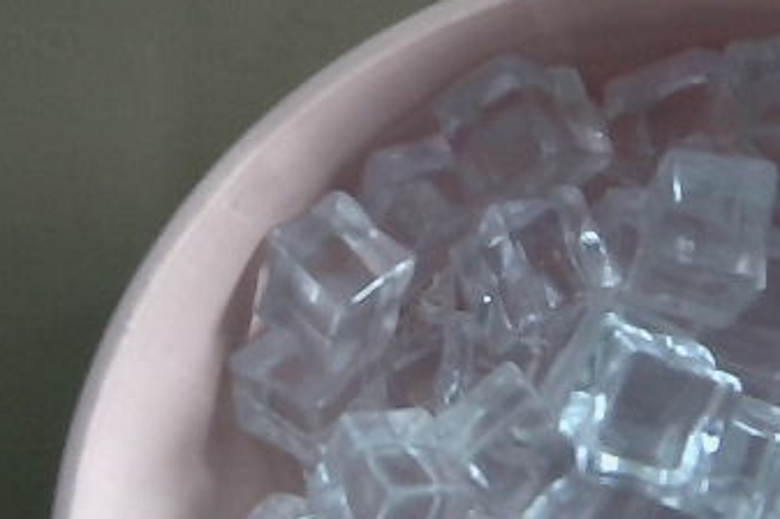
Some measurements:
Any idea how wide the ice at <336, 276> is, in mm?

31 millimeters

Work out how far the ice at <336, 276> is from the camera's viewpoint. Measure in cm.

19.6 centimeters

